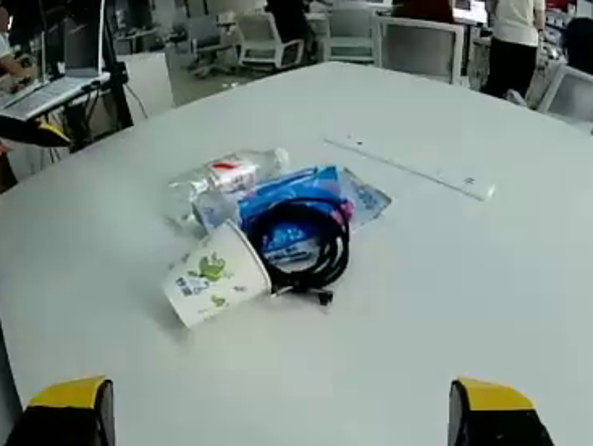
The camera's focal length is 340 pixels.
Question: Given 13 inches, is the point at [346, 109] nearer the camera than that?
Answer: no

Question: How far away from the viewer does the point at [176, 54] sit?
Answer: 184.3 inches

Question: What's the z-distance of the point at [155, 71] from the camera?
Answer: 76.4 inches

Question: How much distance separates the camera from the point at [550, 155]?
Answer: 21.6 inches

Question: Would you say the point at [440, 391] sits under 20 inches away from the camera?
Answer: yes

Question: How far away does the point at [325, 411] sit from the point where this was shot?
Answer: 8.8 inches

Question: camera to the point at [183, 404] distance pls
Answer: 9.0 inches

